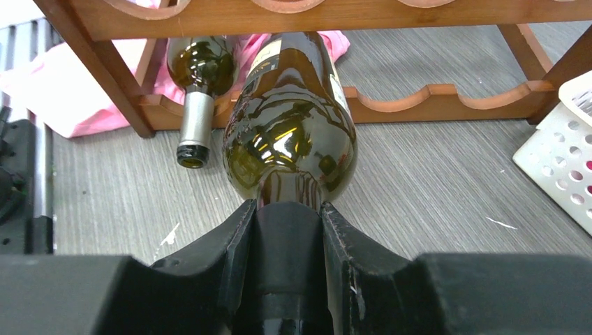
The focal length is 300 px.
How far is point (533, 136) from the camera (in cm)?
26.1
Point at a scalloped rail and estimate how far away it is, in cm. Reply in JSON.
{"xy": [436, 104], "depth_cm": 29.6}
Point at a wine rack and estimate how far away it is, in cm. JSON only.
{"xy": [91, 22], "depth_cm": 21.3}
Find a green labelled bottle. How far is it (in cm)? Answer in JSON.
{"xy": [290, 143], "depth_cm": 14.3}
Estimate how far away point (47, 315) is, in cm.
3.0
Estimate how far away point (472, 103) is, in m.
0.304
